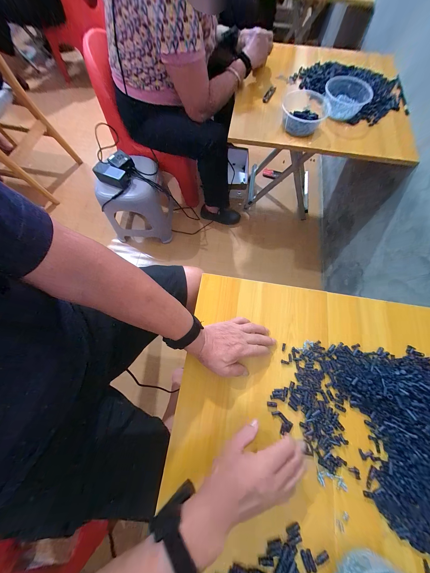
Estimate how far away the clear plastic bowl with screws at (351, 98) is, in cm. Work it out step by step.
Edges: (324, 95), (373, 95)
True size ≈ 16.3 cm
Apparent size = 373 − 324 = 49 px
Focal length ≈ 180 px
Depth = focal length × true size ÷ apparent size = 180 × 16.3 ÷ 49 = 59.9 cm
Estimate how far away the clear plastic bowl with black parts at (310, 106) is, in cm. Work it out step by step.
Edges: (305, 89), (305, 137)
True size ≈ 16.6 cm
Apparent size = 137 − 89 = 48 px
Depth = focal length × true size ÷ apparent size = 180 × 16.6 ÷ 48 = 62.3 cm
